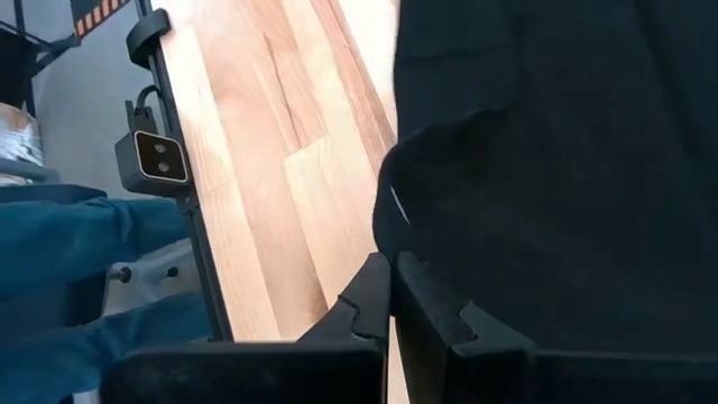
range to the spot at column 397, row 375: 23.8 cm.
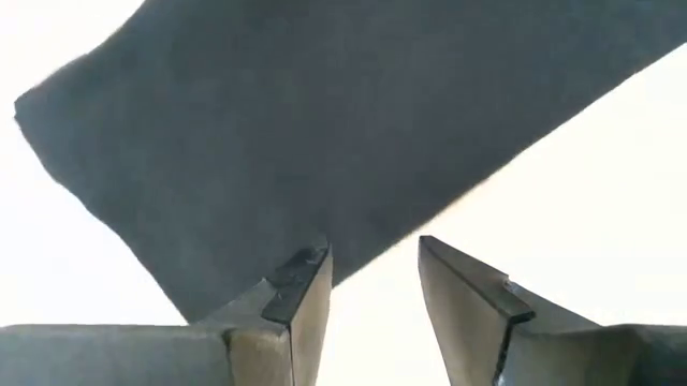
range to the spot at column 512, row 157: 11.8 cm.
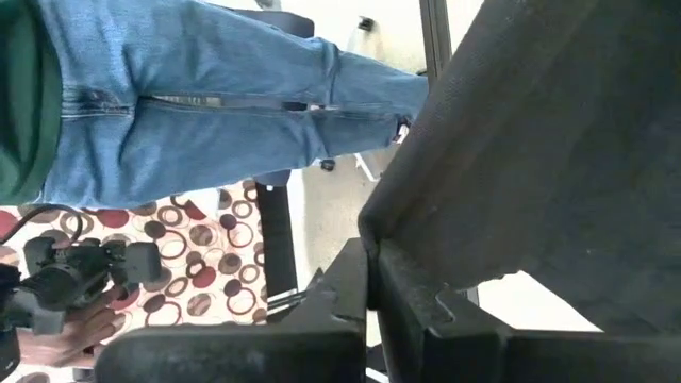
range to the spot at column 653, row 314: 14.8 cm.
